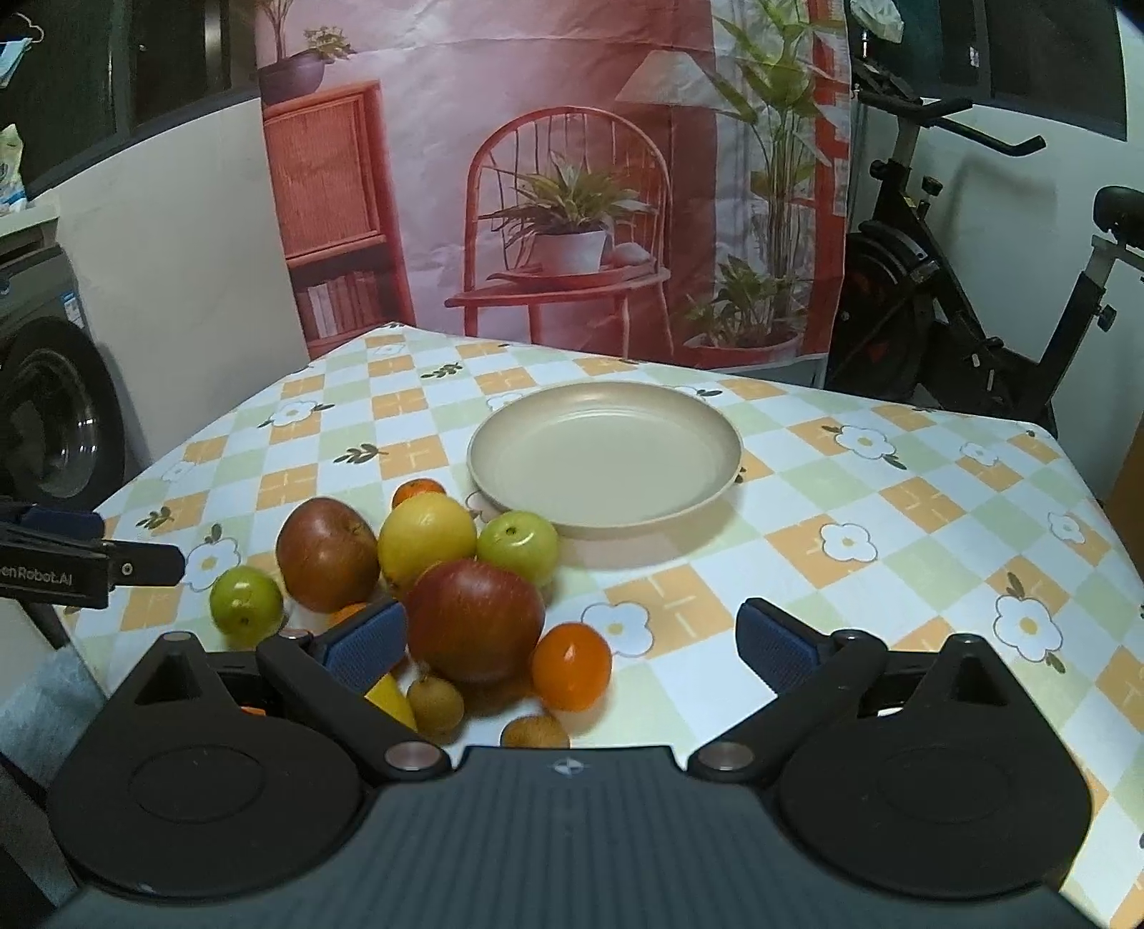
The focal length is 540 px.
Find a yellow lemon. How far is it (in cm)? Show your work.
Location: (427, 540)
Edge pixels: (379, 561), (468, 513)
Span in pixels = √((468 - 379)² + (561 - 513)²) = 101 px
Physical span ≈ 5.6 cm
Depth = focal length · physical span / span in pixels = 540 · 5.6 / 101 = 29.9 cm
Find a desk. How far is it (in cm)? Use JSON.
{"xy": [894, 501], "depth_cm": 34.2}
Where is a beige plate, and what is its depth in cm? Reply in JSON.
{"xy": [608, 458], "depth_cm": 40.3}
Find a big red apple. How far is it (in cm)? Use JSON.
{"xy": [474, 620], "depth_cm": 22.1}
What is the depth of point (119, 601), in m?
0.289
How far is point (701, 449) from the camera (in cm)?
40.0
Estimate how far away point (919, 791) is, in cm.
4.2
